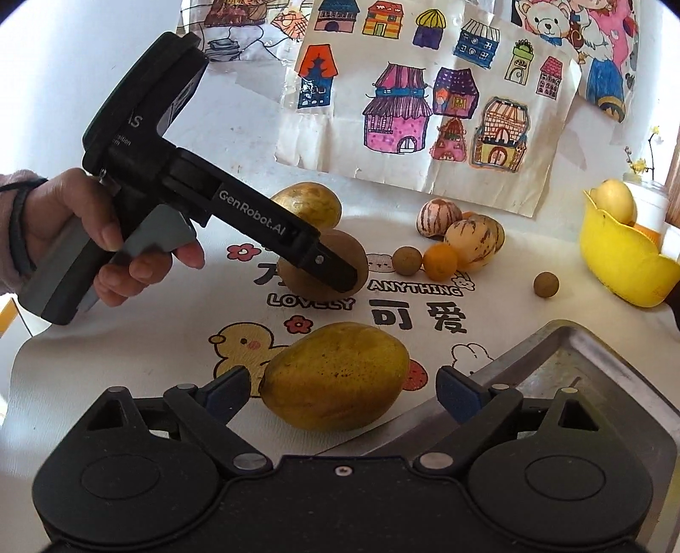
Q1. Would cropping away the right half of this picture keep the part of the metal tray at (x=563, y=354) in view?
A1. no

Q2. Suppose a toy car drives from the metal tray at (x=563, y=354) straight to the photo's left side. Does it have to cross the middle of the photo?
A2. yes

